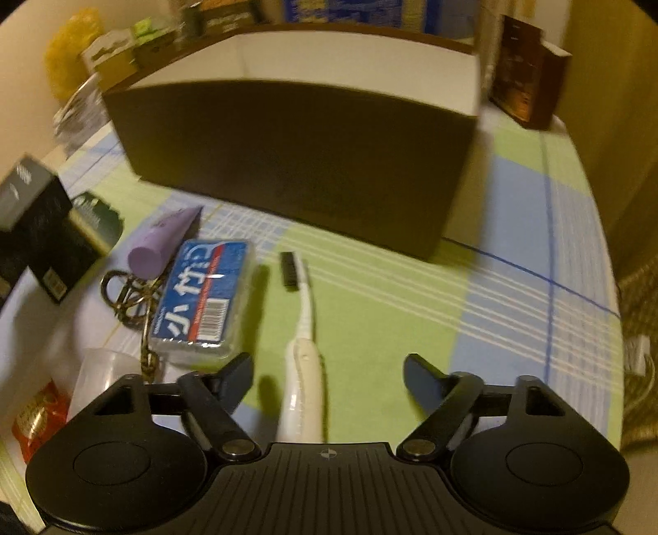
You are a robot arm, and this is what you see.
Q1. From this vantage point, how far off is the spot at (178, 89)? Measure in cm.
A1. 17.1

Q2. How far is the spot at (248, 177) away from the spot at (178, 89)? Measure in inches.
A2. 3.6

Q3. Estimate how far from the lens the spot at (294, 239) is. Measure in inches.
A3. 9.2

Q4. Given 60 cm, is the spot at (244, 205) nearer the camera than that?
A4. yep

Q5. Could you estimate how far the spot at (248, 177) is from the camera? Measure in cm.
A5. 22.3

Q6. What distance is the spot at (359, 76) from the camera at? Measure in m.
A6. 0.330

